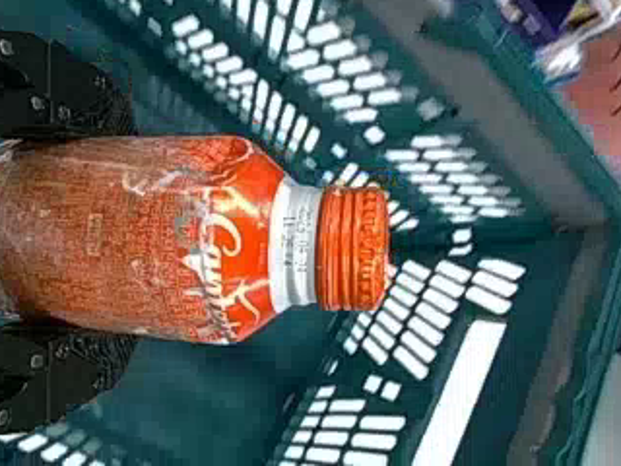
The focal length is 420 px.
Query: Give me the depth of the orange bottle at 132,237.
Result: 12.9 cm
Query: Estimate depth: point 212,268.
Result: 12.4 cm
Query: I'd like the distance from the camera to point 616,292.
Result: 23.3 cm
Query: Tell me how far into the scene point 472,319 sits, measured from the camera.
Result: 29.5 cm
